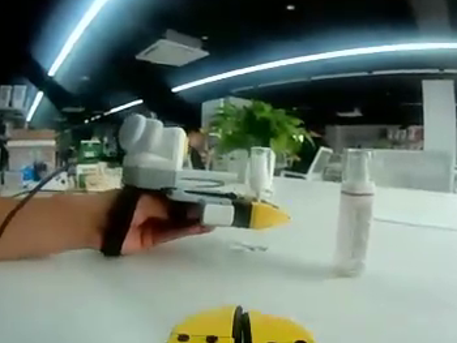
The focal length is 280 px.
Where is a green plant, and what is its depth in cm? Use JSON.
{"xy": [250, 125], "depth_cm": 95.1}
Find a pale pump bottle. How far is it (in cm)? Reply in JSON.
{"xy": [358, 187], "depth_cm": 24.4}
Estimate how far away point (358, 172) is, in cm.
24.6
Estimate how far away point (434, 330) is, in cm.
14.1
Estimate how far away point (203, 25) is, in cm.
329.6
